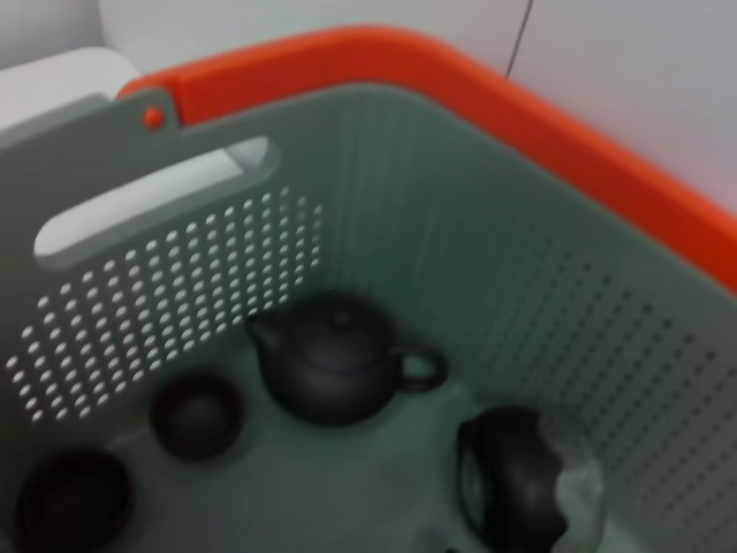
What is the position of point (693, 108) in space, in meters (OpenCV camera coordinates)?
(0.122, -0.065, 0.271)

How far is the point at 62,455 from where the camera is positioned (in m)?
0.335

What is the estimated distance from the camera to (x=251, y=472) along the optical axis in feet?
1.175

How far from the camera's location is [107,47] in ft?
2.019

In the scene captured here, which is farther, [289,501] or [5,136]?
[289,501]

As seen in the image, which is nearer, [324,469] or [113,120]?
[113,120]

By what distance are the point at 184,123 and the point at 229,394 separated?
153 millimetres

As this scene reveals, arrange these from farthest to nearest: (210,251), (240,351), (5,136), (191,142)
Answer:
(240,351), (210,251), (191,142), (5,136)

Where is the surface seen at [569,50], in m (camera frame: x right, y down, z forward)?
(0.082, -0.097, 0.297)

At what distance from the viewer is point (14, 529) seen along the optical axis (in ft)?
1.026

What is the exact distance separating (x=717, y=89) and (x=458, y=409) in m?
0.215

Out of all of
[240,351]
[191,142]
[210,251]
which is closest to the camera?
[191,142]

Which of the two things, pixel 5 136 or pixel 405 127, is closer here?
pixel 5 136

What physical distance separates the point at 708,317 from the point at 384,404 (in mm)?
171

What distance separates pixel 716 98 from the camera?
26.3 cm

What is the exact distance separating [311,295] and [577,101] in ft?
0.589

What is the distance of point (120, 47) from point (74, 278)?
1.265ft

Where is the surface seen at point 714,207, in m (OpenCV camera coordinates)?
(0.128, -0.027, 0.267)

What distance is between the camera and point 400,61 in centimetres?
31.8

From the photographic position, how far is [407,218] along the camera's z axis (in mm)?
364

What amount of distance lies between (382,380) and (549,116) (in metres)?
0.159

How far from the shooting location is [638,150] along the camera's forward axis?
0.292m

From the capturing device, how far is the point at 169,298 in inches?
13.05
